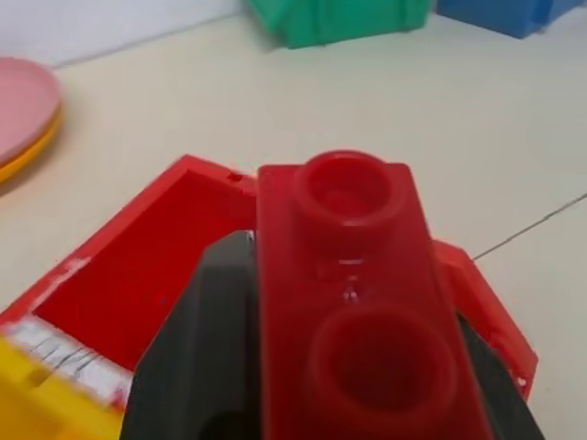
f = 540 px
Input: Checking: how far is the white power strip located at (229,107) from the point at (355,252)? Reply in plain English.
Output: This image doesn't seem to have a white power strip in it.
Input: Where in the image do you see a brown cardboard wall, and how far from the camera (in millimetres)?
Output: There isn't a brown cardboard wall in this view.
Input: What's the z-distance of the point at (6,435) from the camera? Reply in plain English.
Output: Approximately 202 mm.
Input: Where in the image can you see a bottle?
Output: I don't see the bottle anywhere in the frame.
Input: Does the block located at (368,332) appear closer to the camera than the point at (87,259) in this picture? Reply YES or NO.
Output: YES
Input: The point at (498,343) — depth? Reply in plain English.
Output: Its depth is about 219 mm.
